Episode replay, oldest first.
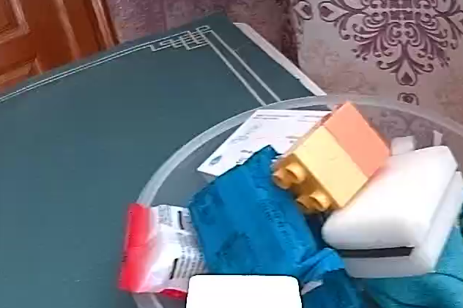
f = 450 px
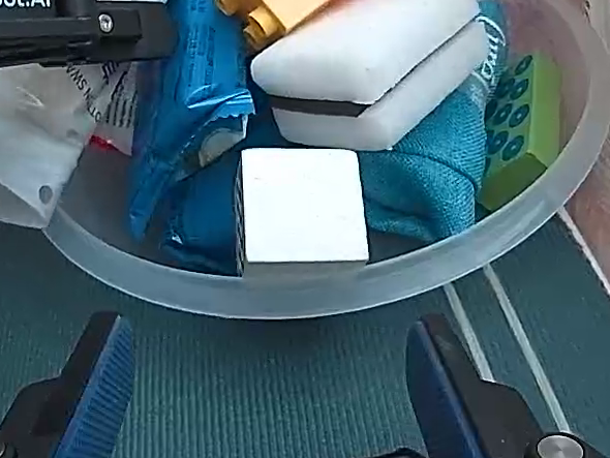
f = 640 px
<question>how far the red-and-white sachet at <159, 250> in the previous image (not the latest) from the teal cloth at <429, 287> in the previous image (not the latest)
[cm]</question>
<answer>Around 12.7cm.</answer>
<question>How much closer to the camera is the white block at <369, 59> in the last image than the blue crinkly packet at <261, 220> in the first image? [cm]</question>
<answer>2.5cm.</answer>
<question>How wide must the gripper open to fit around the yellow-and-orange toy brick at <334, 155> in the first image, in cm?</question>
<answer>Around 3.4cm.</answer>
